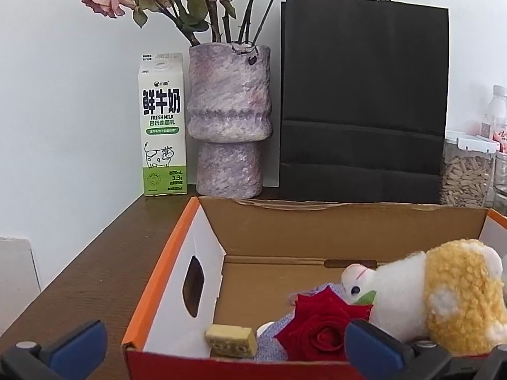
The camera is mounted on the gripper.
[request] Of the yellow-and-white plush toy and the small tan block at pixel (232, 338), how many sit further left in the photo than the small tan block at pixel (232, 338): none or one?
[reply] None
[request] Suppose a light puff of air blows the small tan block at pixel (232, 338) slightly toward the camera's right. Do the small tan block at pixel (232, 338) and the yellow-and-white plush toy end up further apart or closer together?
[reply] Closer together
[request] If I poke the milk carton at pixel (162, 125) on its left side, will it slide toward the centre of the photo?
[reply] Yes
